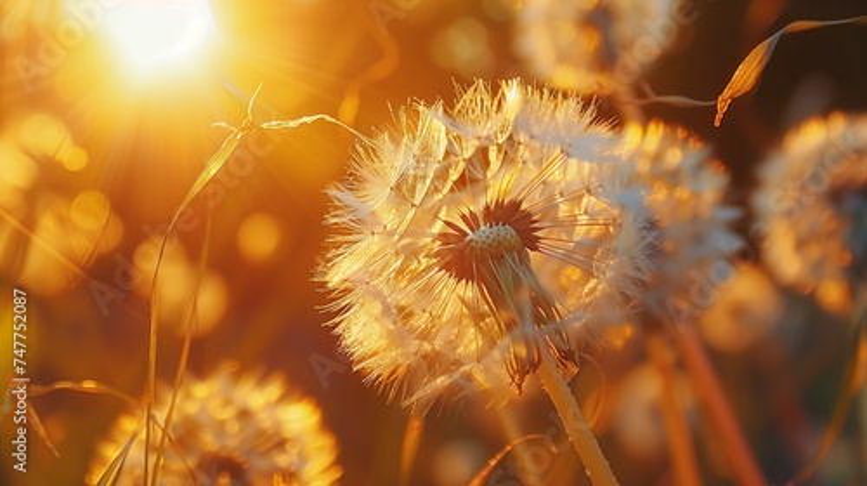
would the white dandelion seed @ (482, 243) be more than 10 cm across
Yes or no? No.
